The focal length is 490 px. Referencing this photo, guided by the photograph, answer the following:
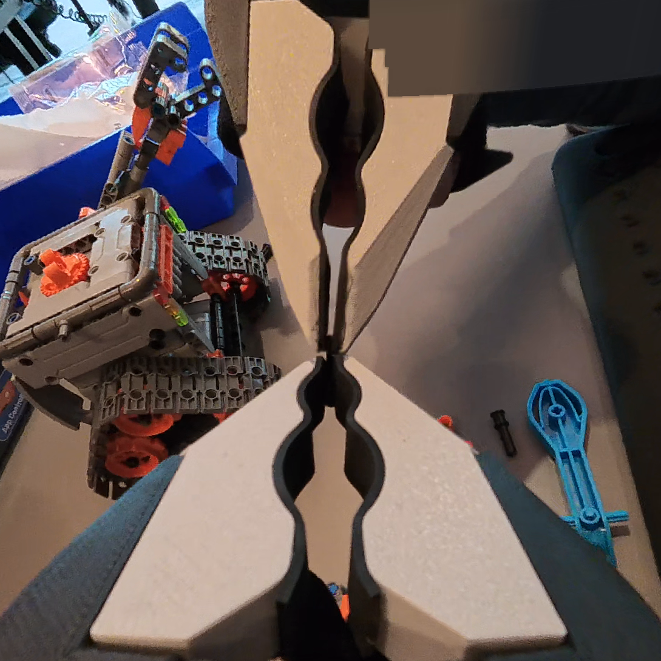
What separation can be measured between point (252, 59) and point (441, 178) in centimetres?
6.5

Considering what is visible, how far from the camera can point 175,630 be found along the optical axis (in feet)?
0.19

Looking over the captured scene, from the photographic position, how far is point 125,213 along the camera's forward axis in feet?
0.90

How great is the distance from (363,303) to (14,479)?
0.34 m

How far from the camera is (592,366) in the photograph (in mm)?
248

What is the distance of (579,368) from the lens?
250 mm

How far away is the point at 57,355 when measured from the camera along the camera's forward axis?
24.4cm

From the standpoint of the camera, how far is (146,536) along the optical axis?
73 mm

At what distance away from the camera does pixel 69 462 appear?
341mm

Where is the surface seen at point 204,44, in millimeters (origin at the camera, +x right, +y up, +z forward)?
(-123, 273, 542)

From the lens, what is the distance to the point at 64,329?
0.752ft

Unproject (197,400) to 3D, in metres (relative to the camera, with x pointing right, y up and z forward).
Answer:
(-0.068, -0.038, 0.248)

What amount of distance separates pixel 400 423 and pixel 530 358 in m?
0.19

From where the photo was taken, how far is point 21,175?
0.41 meters

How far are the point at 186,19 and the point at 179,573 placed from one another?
1.893 ft

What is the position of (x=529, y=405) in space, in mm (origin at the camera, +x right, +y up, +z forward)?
(98, -39, 236)
